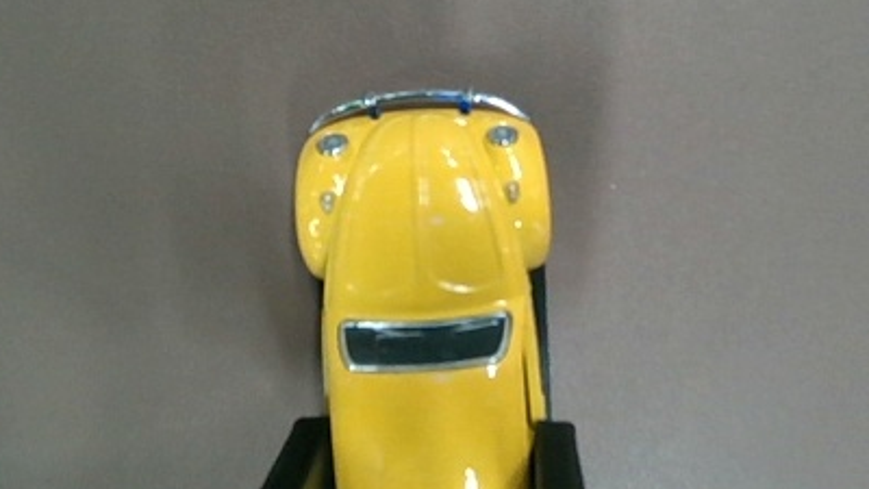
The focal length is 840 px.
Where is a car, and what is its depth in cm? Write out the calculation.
Pixel: (424, 357)
Opposite edges: (322, 367), (545, 355)
Size in the image = √((545 − 322)² + (367 − 355)²) = 223 px
True size ≈ 3.9 cm
Depth = focal length × true size ÷ size in the image = 840 × 3.9 ÷ 223 = 14.7 cm
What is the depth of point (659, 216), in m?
0.176
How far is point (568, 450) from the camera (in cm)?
14.4
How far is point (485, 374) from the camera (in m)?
0.142
